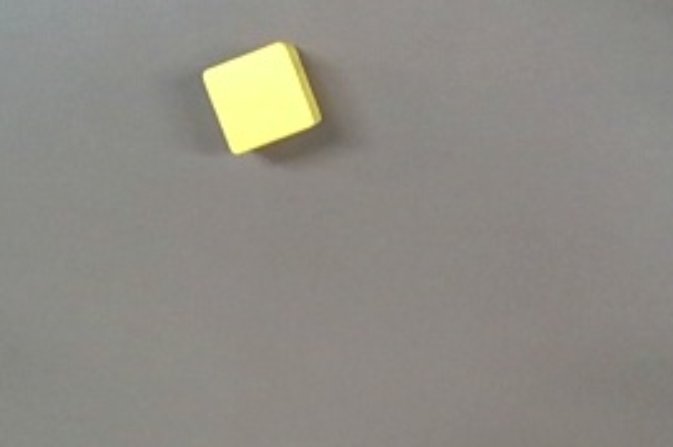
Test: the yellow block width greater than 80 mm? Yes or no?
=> No.
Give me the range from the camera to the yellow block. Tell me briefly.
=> Maybe 532 mm.
